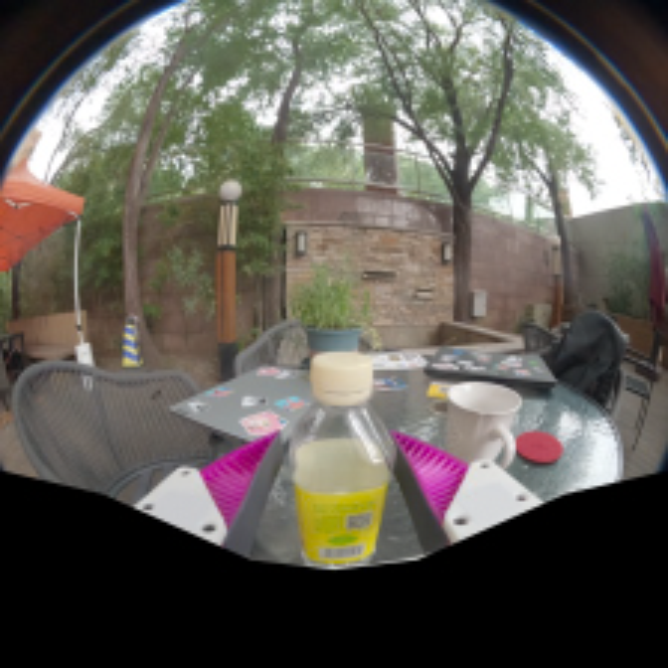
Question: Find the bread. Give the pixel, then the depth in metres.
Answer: not in the image

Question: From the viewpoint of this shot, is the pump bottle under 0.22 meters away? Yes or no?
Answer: not found

